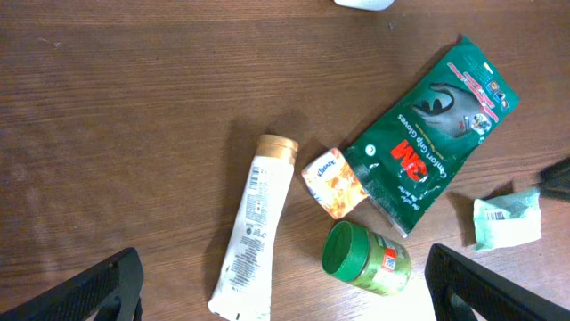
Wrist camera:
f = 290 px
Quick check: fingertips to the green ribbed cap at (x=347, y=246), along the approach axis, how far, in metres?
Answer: 0.173 metres
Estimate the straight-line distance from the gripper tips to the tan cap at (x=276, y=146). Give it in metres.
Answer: 0.233 metres
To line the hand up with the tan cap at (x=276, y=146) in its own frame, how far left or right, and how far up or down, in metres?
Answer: left: 0.010 metres, then down: 0.055 metres
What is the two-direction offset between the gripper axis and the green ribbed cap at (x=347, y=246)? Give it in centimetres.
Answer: right: 6.9 centimetres, then down: 15.1 centimetres
